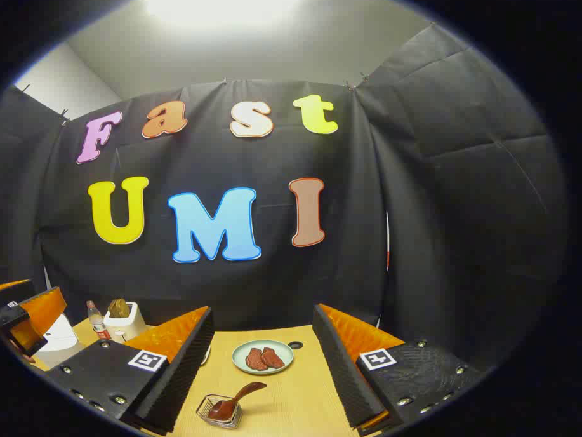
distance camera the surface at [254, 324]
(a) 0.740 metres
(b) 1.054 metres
a

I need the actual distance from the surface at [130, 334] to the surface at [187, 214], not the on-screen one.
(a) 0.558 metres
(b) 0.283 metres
a

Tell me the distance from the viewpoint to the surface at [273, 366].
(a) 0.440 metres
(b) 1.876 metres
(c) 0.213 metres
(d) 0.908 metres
a

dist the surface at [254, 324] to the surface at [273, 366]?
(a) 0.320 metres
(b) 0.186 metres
a

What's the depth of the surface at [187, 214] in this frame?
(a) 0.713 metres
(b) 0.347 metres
a

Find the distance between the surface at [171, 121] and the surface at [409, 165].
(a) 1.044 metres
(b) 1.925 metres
a

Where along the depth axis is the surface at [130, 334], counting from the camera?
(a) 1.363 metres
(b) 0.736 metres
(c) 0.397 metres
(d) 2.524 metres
c

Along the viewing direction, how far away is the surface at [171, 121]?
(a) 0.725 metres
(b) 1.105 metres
a

